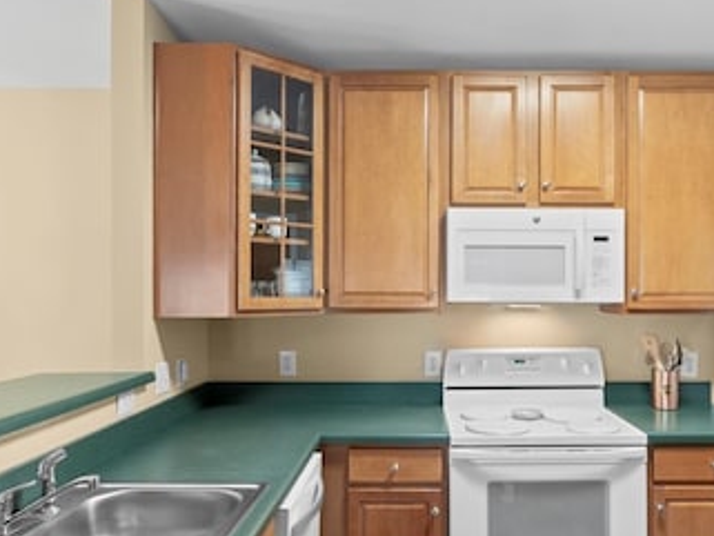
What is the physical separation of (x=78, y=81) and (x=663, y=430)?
9.57 ft

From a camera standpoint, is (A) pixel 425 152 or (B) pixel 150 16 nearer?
(B) pixel 150 16

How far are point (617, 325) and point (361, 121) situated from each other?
1.47 meters

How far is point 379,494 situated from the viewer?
279 cm

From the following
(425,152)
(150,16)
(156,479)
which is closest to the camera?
(156,479)

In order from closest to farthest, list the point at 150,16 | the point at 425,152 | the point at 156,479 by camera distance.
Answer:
the point at 156,479 < the point at 150,16 < the point at 425,152

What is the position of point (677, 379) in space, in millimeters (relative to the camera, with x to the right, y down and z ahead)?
(1422, 494, 3248)

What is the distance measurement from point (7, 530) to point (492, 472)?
1665mm

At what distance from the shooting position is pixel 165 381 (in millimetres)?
2861

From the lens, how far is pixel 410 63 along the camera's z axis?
318 cm

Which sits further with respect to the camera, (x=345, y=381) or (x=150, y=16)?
(x=345, y=381)

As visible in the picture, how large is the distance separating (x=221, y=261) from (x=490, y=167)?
3.84ft

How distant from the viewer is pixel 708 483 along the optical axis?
2.72 m

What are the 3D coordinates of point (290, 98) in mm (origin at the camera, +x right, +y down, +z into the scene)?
(-255, -660, 3045)

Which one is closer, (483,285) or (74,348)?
(483,285)

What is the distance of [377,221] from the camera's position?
10.3ft

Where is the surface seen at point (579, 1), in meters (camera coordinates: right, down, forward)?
(0.75, -0.89, 2.52)

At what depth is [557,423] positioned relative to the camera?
2.93m

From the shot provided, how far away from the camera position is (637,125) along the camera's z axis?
3.11 meters

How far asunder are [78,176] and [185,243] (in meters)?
1.17

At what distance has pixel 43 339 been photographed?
3.66 metres

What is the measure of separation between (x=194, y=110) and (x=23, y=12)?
0.67 metres

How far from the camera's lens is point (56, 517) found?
5.74 ft
